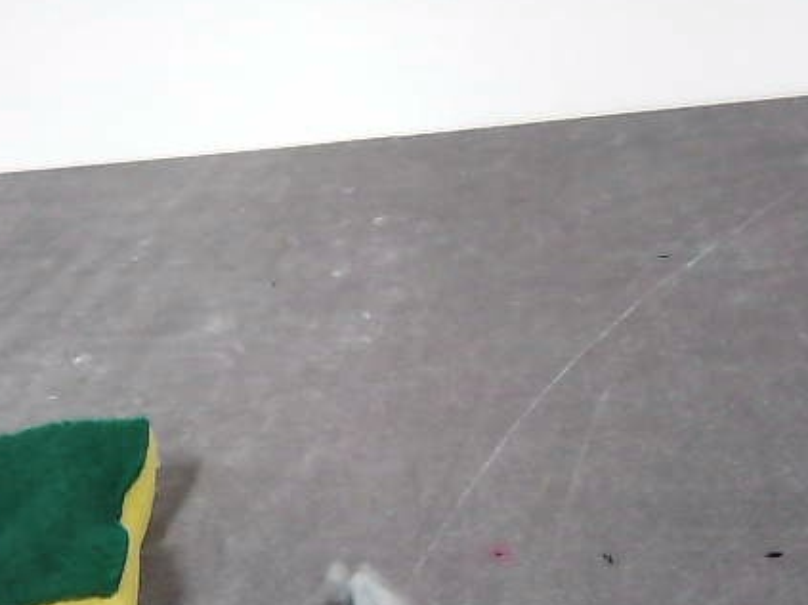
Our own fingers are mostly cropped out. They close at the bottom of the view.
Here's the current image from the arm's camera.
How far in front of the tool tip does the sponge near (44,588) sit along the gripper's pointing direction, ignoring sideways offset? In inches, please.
4.5 inches more.
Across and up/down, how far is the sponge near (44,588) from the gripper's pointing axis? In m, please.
Shift 0.093 meters to the left and 0.069 meters down.
